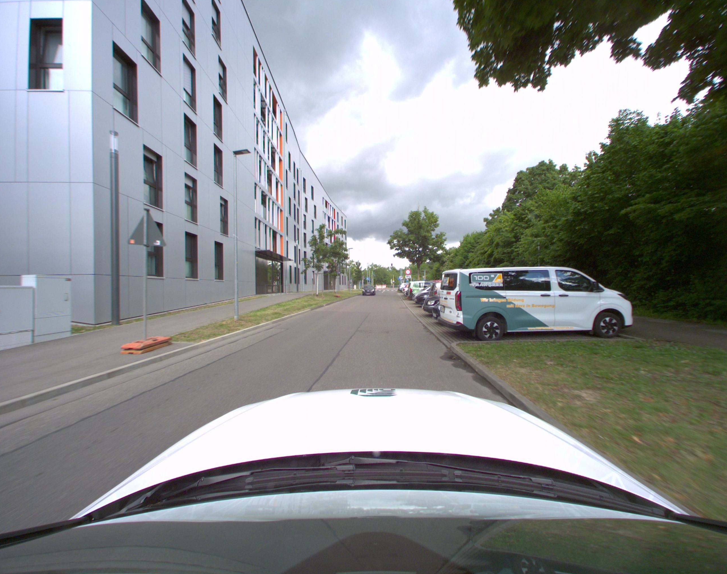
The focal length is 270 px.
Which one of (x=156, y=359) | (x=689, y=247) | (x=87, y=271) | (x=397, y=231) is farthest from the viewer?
(x=397, y=231)

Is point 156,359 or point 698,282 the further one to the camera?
point 698,282

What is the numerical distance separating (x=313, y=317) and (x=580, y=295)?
32.2 ft

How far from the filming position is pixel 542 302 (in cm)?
703

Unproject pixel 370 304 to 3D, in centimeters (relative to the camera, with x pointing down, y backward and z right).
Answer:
(132, -2152, 61)

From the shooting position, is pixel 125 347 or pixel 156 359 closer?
pixel 156 359

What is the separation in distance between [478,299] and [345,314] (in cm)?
826

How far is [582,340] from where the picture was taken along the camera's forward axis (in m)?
6.60

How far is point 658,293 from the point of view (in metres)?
10.8

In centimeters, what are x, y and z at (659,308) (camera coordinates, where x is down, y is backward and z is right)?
(84, -1083, 1197)

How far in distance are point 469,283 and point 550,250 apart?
455 inches

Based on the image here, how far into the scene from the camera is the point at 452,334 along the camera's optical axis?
323 inches

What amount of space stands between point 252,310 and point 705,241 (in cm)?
1738

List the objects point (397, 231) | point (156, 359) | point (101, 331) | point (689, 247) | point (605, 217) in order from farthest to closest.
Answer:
point (397, 231) > point (605, 217) > point (689, 247) > point (101, 331) > point (156, 359)

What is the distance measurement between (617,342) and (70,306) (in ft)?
44.9

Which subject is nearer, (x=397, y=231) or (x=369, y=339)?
(x=369, y=339)

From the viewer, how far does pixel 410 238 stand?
26460mm

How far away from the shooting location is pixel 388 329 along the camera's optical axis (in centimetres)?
953

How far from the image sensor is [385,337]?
806 cm

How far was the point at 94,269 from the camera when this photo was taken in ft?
28.5

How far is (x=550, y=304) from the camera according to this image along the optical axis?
701 cm

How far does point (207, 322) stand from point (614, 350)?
11.2 metres

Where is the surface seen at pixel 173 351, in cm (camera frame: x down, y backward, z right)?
(136, -596, -406)
